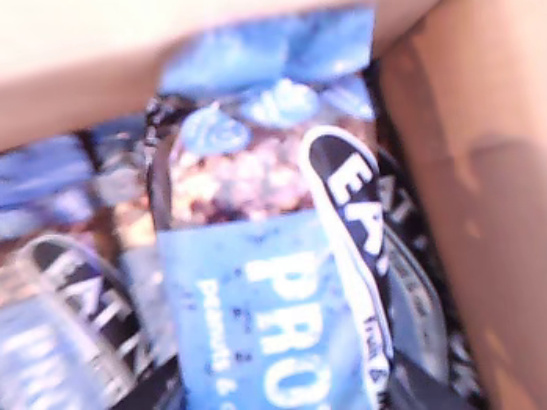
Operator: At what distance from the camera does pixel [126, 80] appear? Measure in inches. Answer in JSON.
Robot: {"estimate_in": 5.2}
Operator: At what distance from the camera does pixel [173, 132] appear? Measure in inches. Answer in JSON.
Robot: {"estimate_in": 4.0}
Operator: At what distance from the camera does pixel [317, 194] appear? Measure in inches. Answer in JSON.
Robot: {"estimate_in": 3.9}
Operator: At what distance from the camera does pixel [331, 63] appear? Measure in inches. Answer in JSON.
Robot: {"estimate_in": 4.2}
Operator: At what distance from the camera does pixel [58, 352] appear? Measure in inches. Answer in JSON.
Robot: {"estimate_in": 6.9}
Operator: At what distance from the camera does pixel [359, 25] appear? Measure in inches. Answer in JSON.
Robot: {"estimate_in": 4.4}
